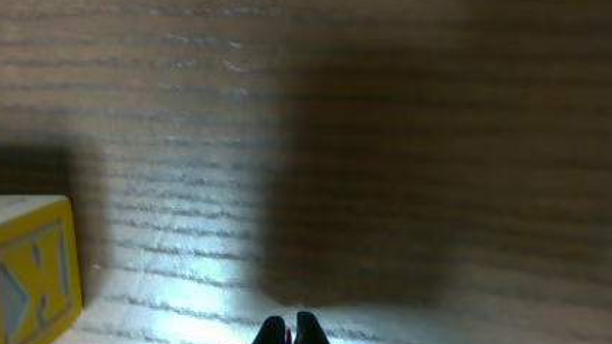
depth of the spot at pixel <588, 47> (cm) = 9.3
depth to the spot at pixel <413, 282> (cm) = 10.4
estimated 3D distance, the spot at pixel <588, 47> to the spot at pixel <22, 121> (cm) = 12.0
